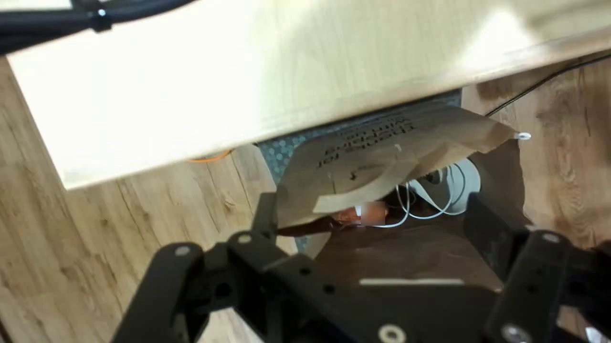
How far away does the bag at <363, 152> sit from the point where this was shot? approx. 48 centimetres
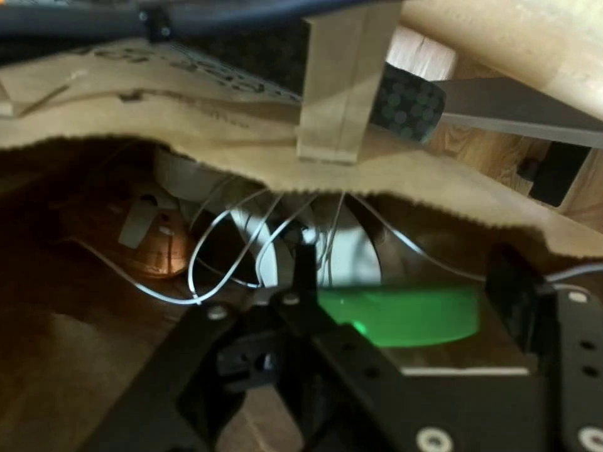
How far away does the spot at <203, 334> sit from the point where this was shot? approx. 11 centimetres
